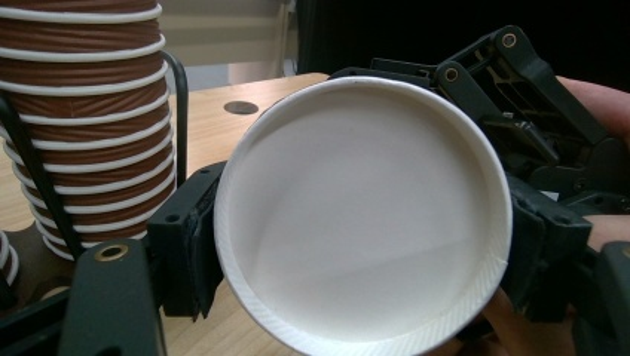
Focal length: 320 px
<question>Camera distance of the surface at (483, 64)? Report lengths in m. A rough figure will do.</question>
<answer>0.12</answer>
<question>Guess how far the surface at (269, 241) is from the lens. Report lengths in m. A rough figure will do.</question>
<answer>0.08</answer>
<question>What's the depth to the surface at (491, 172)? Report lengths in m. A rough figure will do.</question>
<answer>0.08</answer>
